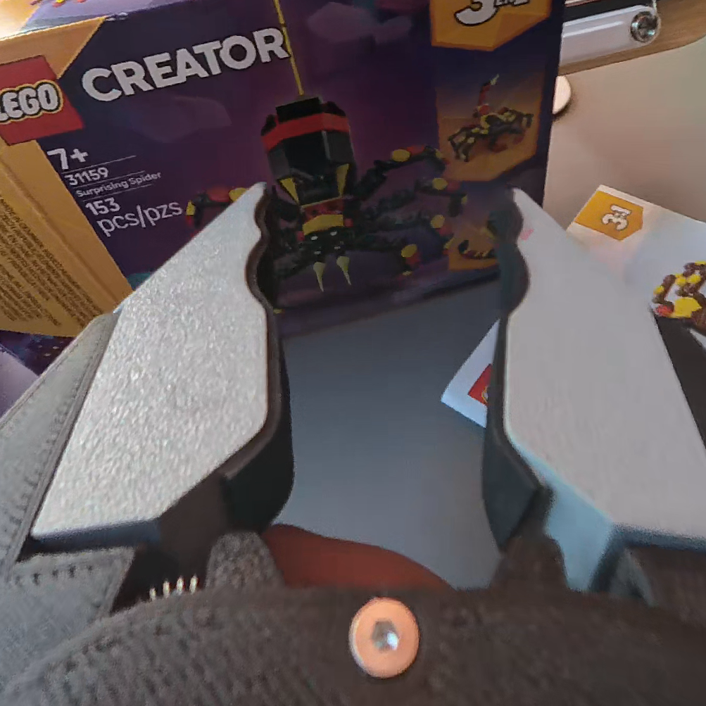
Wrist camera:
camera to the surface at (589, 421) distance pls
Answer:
7.5 centimeters
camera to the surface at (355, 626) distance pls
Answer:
5.7 centimeters
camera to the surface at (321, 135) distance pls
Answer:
15.5 centimeters
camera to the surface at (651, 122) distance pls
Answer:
26.8 centimeters
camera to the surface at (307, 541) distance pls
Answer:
19.5 centimeters
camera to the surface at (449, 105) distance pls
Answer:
15.5 centimeters
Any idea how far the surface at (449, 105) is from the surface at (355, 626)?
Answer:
14.1 centimeters
